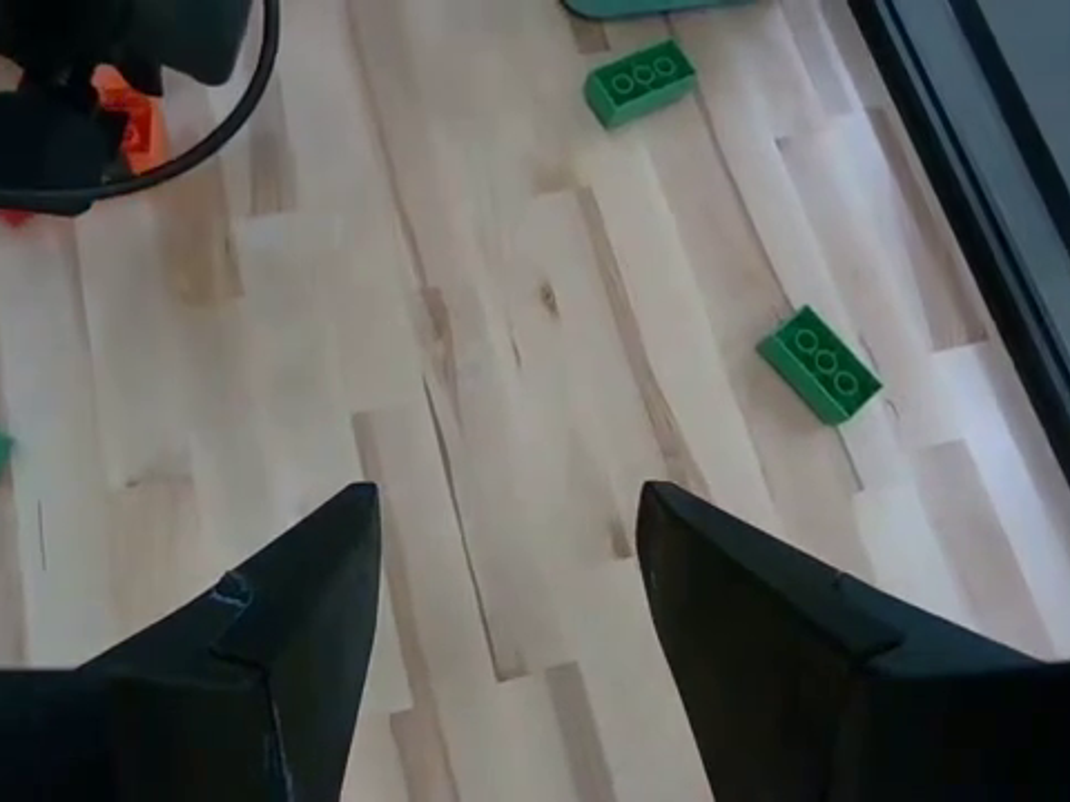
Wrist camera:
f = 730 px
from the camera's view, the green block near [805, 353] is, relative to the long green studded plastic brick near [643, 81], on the right.
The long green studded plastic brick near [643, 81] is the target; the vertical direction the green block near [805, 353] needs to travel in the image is up.
